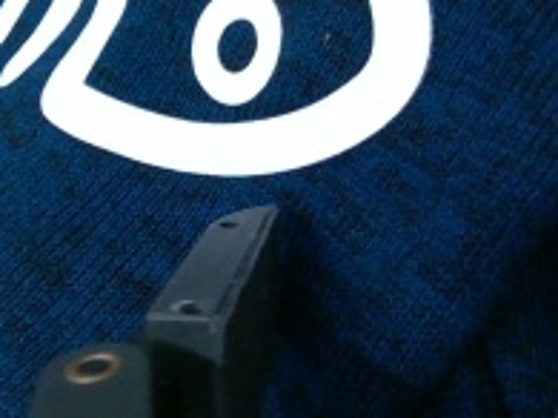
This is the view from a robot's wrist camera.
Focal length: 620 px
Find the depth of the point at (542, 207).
It's 7.6 cm away.

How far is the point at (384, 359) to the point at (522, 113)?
I get 4.1 cm.

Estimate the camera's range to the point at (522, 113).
Looks like 8.6 cm.

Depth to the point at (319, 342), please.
Approximately 8.0 cm.

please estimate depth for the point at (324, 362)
7.9 cm or so.

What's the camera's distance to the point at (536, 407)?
Maybe 8.0 cm.

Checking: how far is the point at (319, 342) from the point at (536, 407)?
It's about 3.1 cm.

